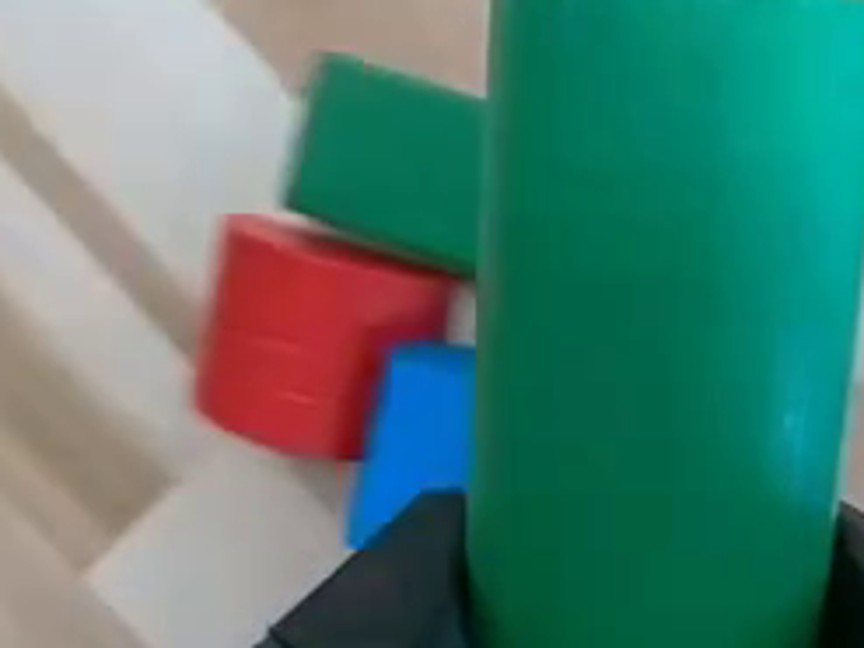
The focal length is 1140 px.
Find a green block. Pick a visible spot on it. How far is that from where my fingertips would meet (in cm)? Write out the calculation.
Where the fingertips would meet: at (628, 540), depth ≈ 10.9 cm
Green block: at (383, 183), depth ≈ 16.7 cm
Forward = object depth - fingertip depth = 16.7 - 10.9 = 5.8 cm
Right of the fingertips ≈ -3.0 cm
Down from the fingertips ≈ -4.2 cm
Distance = √(forward² + right² + down²) = √(5.8² + (-3.0)² + (-4.2)²) = 7.8 cm
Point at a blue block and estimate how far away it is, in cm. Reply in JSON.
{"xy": [421, 422], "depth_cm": 16.3}
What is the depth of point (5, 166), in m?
0.189
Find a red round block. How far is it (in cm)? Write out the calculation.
Position in the image: (320, 302)
Edge pixels: (278, 450), (344, 247)
Size in the image = √((344 - 278)² + (450 - 247)²) = 213 px
Real size ≈ 3.2 cm
Distance from the camera = focal length × real size / size in the image = 1140 × 3.2 / 213 = 17.1 cm
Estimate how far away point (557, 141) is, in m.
0.081
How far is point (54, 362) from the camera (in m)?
0.195
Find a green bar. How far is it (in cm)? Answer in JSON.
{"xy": [687, 96], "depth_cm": 7.7}
